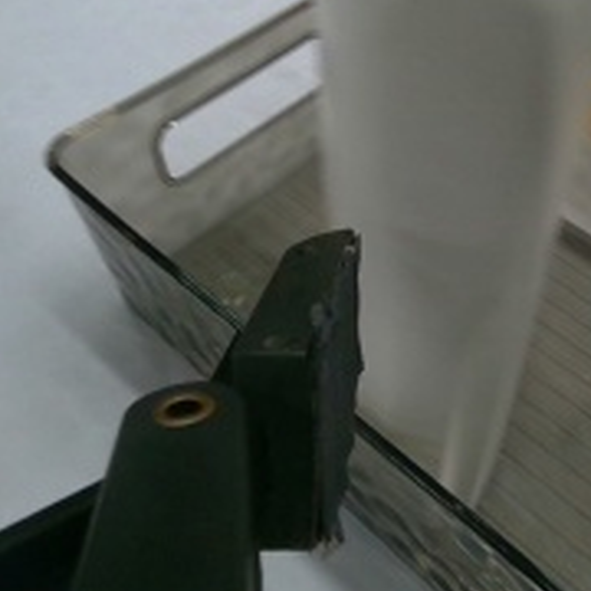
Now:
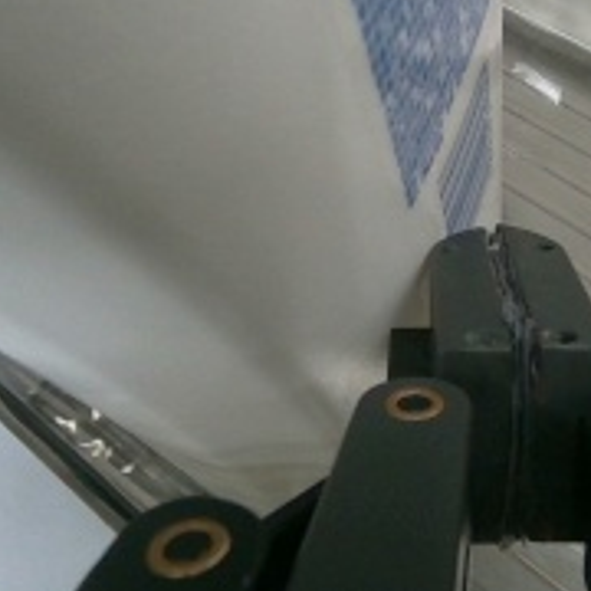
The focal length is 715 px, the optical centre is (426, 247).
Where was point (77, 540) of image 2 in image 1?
[110, 395]
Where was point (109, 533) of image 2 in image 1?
[131, 393]
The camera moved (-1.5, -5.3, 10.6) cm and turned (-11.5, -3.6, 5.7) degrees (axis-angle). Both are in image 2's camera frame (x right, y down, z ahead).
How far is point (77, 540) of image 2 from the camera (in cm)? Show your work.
In image 1: (110, 395)
Lens distortion: small
Without the rotation = (110, 395) rotated by (11.5, 3.6, -5.7) degrees = (178, 275)
Parallax in y = 275 - 540 = -265 px
Pixels from centre = 275 - 247 = 28 px
Depth = (focal length × move down - pixels from centre × move ahead) / parallax = (715 × (-5.3) - 28 × 10.6) / (-265) = (-3789.5 - 296.8) / (-265) = -4086.3 / (-265) = 15.4 cm
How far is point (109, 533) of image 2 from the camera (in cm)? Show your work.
In image 1: (131, 393)
Lens distortion: small
Without the rotation = (131, 393) rotated by (11.5, 3.6, -5.7) degrees = (197, 271)
Parallax in y = 271 - 533 = -262 px
Pixels from centre = 271 - 247 = 24 px
Depth = (focal length × move down - pixels from centre × move ahead) / parallax = (715 × (-5.3) - 24 × 10.6) / (-262) = (-3789.5 - 254.4) / (-262) = -4043.9 / (-262) = 15.4 cm
